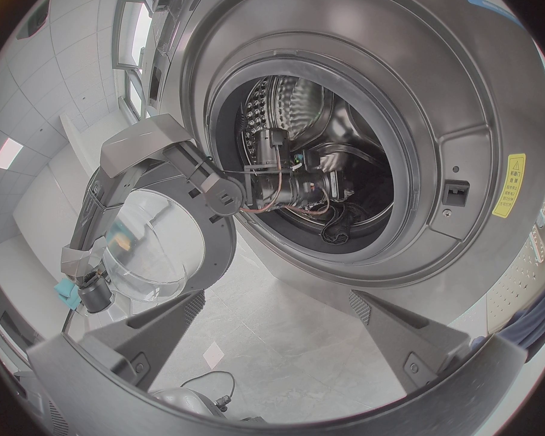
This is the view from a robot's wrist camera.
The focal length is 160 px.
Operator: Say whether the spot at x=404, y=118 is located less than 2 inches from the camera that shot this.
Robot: Nope.
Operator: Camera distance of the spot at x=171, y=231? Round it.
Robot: 13 inches.
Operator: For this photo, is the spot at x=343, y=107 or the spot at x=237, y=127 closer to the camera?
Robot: The spot at x=237, y=127.
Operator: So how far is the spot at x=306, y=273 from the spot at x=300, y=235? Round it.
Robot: 4 inches.
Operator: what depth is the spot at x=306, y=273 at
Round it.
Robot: 15 inches.
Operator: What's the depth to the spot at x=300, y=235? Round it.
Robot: 13 inches.
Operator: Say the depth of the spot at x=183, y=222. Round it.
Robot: 13 inches.
